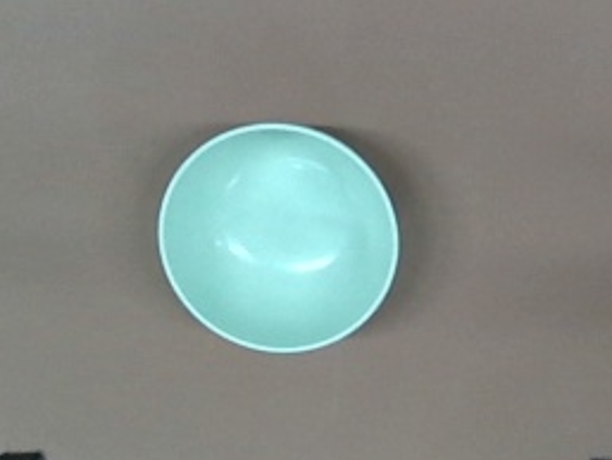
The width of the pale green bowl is 13.9 cm.
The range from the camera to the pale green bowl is 56.9 cm.
